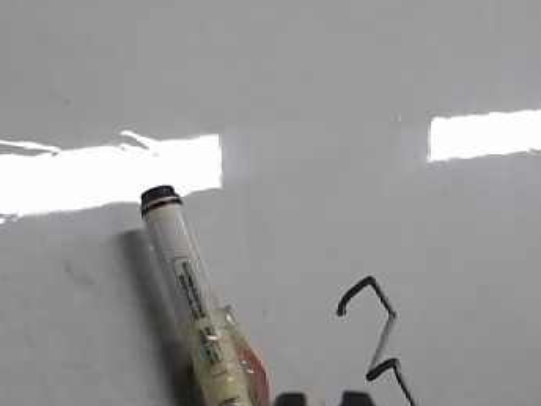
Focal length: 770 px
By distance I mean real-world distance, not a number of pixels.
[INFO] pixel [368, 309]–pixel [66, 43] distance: 0.165 m.
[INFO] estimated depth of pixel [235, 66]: 0.353 m.
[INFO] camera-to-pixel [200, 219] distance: 0.313 m.
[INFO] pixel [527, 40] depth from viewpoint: 0.470 m.
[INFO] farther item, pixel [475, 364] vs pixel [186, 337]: Pixel [475, 364].
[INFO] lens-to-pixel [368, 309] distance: 0.332 m.
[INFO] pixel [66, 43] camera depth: 0.318 m.
